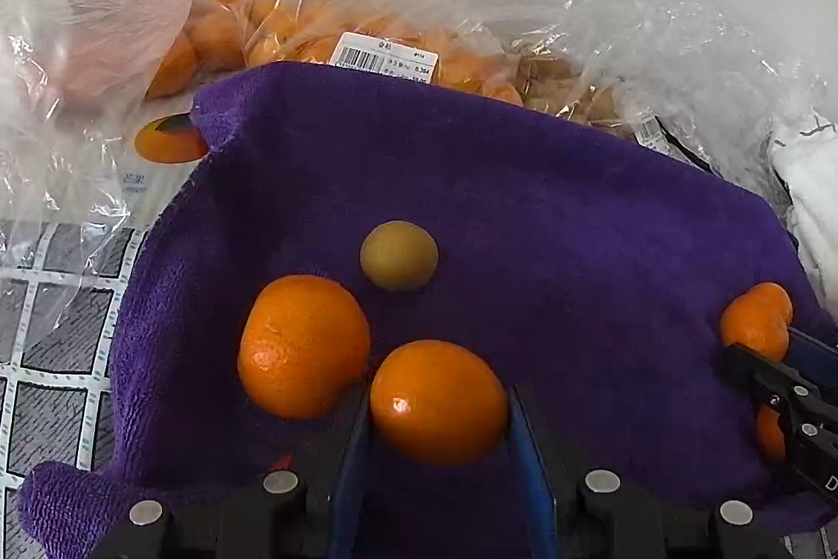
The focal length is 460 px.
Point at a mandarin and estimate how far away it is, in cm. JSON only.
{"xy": [439, 400], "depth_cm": 10.0}
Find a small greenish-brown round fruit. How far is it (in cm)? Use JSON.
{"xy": [400, 255], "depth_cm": 16.0}
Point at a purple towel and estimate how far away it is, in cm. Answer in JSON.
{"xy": [521, 225], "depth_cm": 21.4}
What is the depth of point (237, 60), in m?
0.230
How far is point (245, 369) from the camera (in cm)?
11.4
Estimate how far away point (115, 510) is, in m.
0.072
